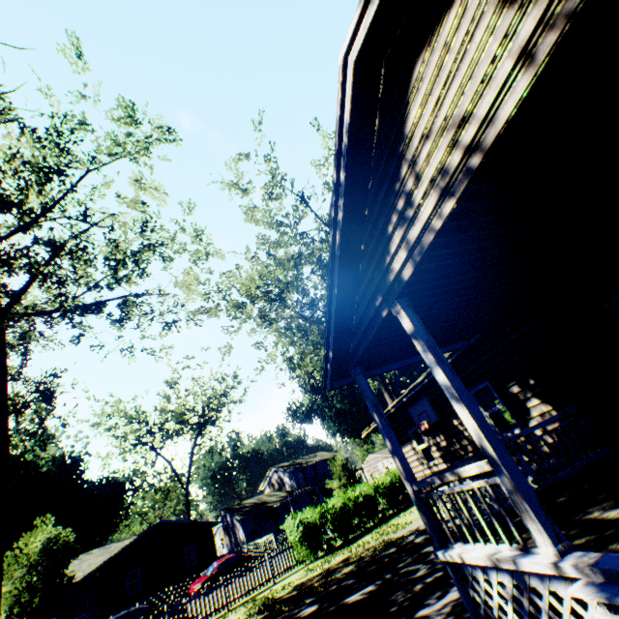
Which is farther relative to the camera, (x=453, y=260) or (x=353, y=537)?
(x=353, y=537)

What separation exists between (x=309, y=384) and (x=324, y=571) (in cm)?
3666

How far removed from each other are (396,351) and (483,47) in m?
5.39

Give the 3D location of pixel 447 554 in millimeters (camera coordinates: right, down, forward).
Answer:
(2152, 3828, 4832)

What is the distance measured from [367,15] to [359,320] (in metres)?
4.43

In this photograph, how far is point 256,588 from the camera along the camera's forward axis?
1534cm

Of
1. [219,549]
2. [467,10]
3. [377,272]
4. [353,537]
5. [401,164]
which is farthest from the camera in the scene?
[219,549]

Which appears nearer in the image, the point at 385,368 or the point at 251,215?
the point at 385,368

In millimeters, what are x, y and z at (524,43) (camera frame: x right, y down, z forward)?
(1757, -2176, 2527)

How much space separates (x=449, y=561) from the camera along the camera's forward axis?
509 centimetres

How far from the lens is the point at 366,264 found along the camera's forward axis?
548cm

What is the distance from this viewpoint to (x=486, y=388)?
18.5 m

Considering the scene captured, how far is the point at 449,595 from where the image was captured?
6.25 m

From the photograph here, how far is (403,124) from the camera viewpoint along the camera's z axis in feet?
13.0

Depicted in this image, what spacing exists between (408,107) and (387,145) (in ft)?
1.82

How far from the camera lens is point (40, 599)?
19922 millimetres

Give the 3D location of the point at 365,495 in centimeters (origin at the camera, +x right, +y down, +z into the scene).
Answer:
(368, 1232, 2048)

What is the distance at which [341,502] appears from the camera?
19.6 m

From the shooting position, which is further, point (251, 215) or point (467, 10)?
point (251, 215)

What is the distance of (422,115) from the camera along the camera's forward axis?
3650 millimetres

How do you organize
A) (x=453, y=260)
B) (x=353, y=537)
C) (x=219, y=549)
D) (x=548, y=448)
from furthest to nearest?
(x=219, y=549), (x=353, y=537), (x=548, y=448), (x=453, y=260)

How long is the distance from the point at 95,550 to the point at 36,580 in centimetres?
1228

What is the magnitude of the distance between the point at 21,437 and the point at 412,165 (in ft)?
65.0
